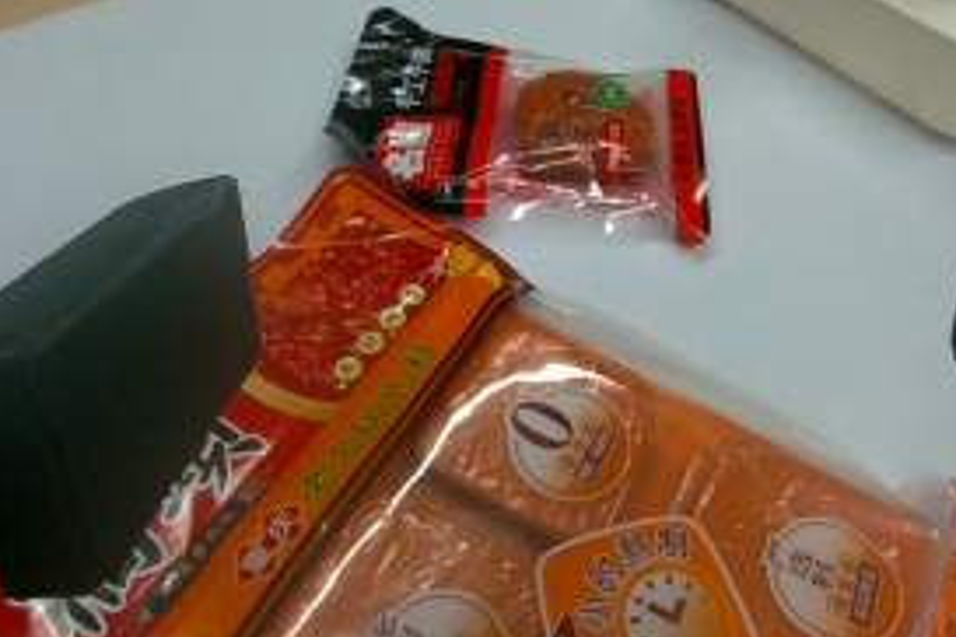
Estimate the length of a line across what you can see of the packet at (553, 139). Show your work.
Real span ~ 15.4 cm
Edges: (340, 94), (700, 170)
Apparent span = sqrt((700 - 340)**2 + (170 - 94)**2) = 368 px
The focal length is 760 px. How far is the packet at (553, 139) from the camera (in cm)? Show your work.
Depth = focal length * real span / apparent span = 760 * 15.4 / 368 = 31.8 cm
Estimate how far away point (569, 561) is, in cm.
19.8
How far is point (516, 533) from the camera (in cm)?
20.2
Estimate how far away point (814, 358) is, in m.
0.274
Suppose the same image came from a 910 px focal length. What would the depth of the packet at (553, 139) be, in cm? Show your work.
Depth = focal length * real span / apparent span = 910 * 15.4 / 368 = 38.1 cm
